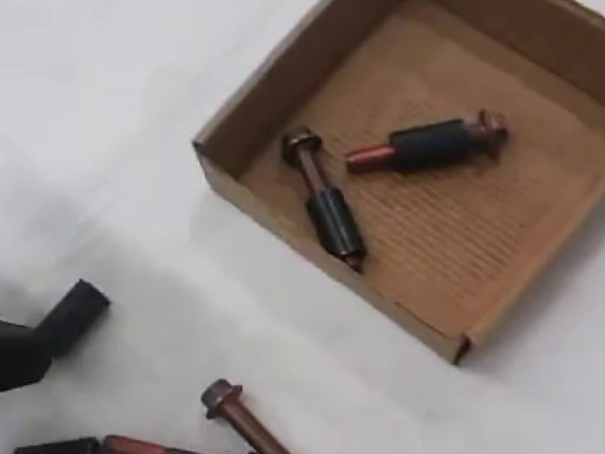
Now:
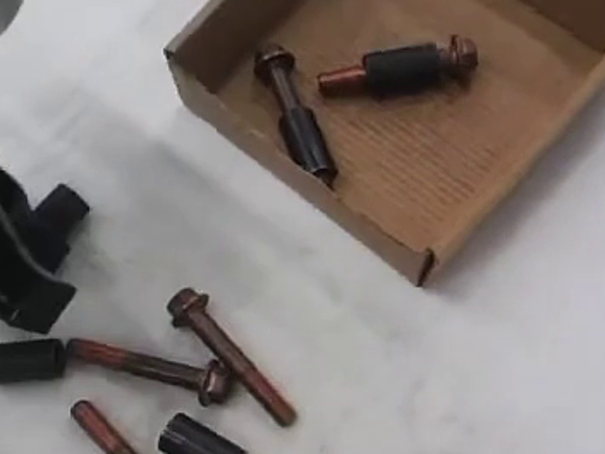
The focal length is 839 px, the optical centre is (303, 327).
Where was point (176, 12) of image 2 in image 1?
[199, 97]
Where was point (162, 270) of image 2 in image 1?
[193, 362]
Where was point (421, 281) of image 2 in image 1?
[457, 360]
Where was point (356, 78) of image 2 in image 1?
[384, 156]
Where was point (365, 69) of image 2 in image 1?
[393, 147]
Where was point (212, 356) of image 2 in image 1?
[249, 449]
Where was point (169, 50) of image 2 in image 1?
[197, 142]
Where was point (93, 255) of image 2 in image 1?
[122, 349]
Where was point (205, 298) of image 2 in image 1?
[239, 389]
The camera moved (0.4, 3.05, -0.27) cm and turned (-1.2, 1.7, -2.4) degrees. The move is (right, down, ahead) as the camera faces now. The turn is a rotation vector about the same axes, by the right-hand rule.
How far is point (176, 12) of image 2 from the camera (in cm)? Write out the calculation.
Match in image 1: (199, 97)
Lens distortion: small
Corrected for the turn = (199, 97) rotated by (1.2, -1.7, 2.4) degrees = (183, 72)
Parallax in y = 72 − 12 = 60 px
Pixels from centre = 72 − 327 = -255 px
Depth = (focal length × move down − pixels from centre × move ahead) ÷ parallax = (839 × 3.05 − (-255) × (-0.27)) ÷ 60 = (2558.95 − 68.85) ÷ 60 = 2490.1 ÷ 60 = 41.5 cm
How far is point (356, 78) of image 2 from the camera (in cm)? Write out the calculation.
Match in image 1: (384, 156)
Lens distortion: small
Corrected for the turn = (384, 156) rotated by (1.2, -1.7, 2.4) degrees = (367, 141)
Parallax in y = 141 − 78 = 63 px
Pixels from centre = 141 − 327 = -186 px
Depth = (focal length × move down − pixels from centre × move ahead) ÷ parallax = (839 × 3.05 − (-186) × (-0.27)) ÷ 63 = (2558.95 − 50.22) ÷ 63 = 2508.73 ÷ 63 = 39.8 cm
